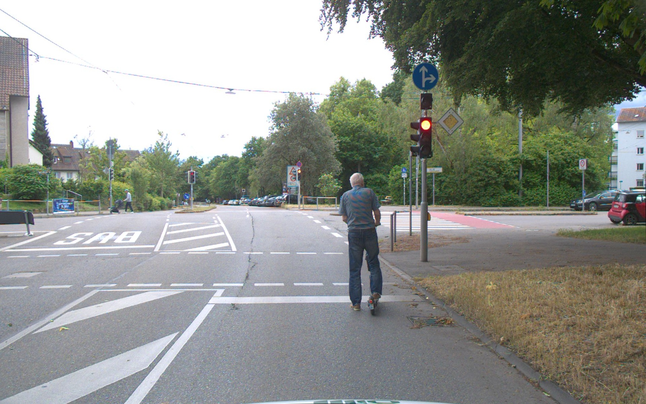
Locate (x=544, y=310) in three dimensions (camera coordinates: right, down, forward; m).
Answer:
(2.36, 1.16, 5.92)

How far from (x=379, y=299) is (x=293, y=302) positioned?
1.31m

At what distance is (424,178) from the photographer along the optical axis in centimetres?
4366

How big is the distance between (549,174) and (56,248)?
124 feet

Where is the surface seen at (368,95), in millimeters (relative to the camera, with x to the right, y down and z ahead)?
(5876, -14279, 79227)

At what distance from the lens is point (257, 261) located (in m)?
12.7

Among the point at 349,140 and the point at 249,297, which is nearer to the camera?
the point at 249,297

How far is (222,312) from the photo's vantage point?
23.5ft

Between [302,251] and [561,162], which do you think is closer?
[302,251]

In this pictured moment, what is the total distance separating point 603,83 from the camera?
16.4 metres

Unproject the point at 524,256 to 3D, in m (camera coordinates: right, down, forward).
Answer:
(4.52, 1.27, 12.51)

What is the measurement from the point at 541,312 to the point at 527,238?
12073mm

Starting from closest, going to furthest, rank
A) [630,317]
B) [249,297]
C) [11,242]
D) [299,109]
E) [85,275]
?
[630,317], [249,297], [85,275], [11,242], [299,109]

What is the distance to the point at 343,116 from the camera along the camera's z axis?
210 feet

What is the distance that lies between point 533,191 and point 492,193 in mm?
3407

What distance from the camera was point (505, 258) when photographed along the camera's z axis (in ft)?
40.5

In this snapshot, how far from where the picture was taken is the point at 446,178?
44014 millimetres

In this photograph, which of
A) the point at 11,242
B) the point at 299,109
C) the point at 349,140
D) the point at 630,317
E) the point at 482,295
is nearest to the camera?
the point at 630,317

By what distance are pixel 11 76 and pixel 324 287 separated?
150 ft

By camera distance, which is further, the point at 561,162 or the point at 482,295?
the point at 561,162

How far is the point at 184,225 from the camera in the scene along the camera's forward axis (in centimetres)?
2355

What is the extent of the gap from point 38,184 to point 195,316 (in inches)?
1293

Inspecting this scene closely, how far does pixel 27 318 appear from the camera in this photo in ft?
22.0
